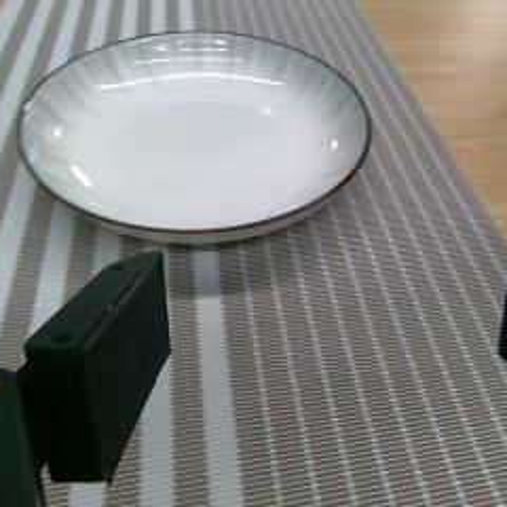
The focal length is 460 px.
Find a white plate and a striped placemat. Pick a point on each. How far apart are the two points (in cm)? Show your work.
White plate: pixel (195, 132), depth ≈ 27.3 cm
Striped placemat: pixel (341, 396), depth ≈ 18.1 cm
Difference in the image plane ≈ 15.0 cm
Depth difference = 27.3 - 18.1 = 9.2 cm
Straight-line distance = √(difference in the image plane² + depth difference²) = √(15.0² + 9.2²) = 17.6 cm
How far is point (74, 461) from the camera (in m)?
0.064
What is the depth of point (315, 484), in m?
0.159
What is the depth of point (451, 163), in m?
0.283
